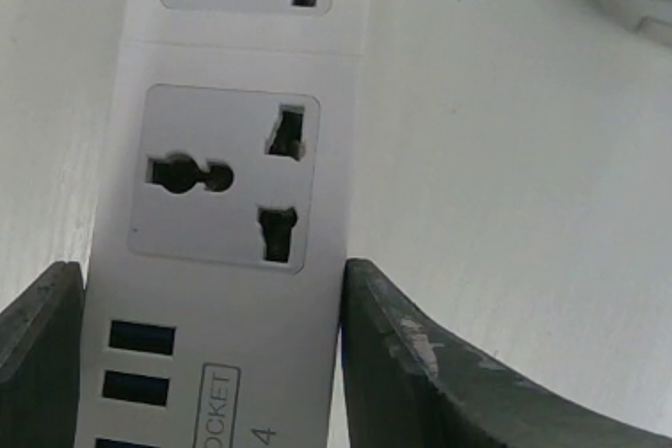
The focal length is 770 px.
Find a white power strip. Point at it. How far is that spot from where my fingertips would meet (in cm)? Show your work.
Where the fingertips would meet: at (215, 278), depth: about 14.9 cm
White power strip: at (216, 264), depth: about 13.2 cm
Ahead = object depth - fingertip depth = 13.2 - 14.9 = -1.7 cm
Right of the fingertips: about 0.0 cm
Down from the fingertips: about -0.5 cm
Distance = sqrt(ahead^2 + right^2 + down^2) = sqrt((-1.7)^2 + 0.0^2 + (-0.5)^2) = 1.8 cm
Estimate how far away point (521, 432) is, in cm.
6.2
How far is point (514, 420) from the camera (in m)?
0.067
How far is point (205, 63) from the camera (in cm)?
13.4
